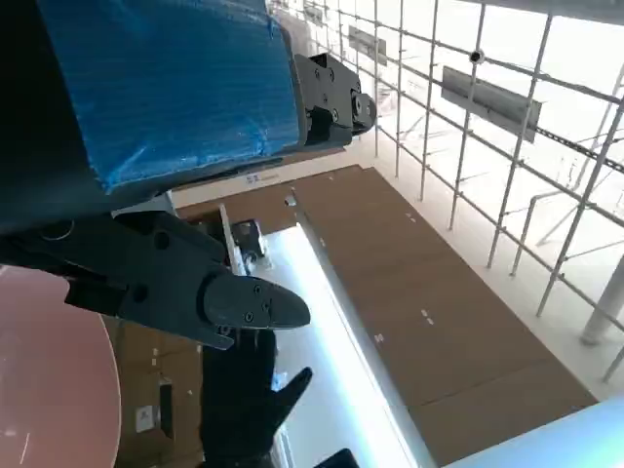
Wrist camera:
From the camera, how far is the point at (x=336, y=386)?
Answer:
Estimated at 184.0 cm.
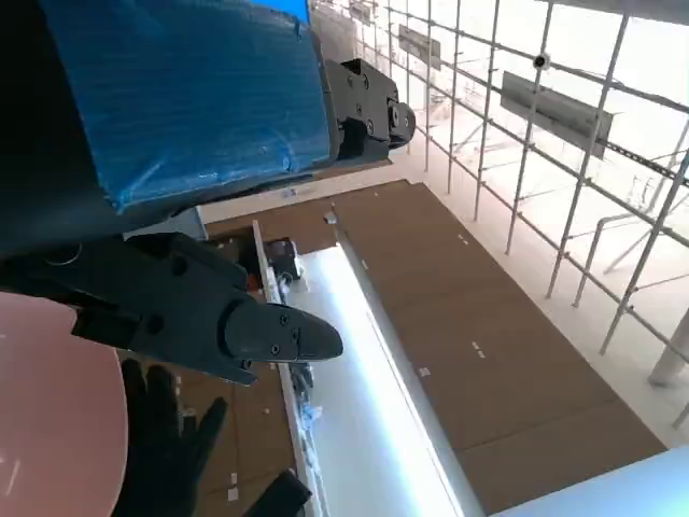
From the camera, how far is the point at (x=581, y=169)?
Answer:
Estimated at 227.3 cm.
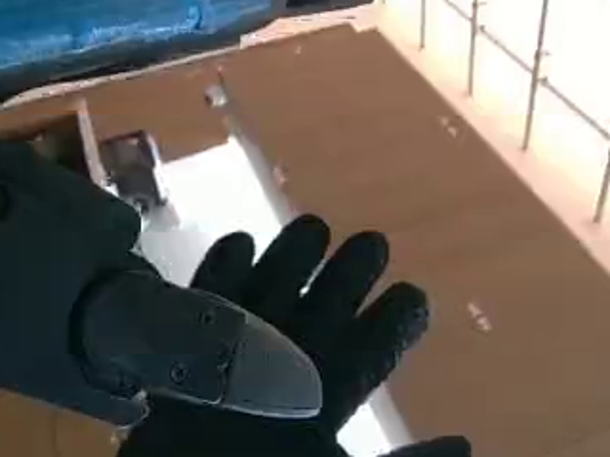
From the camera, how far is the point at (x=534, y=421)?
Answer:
Estimated at 175.7 cm.
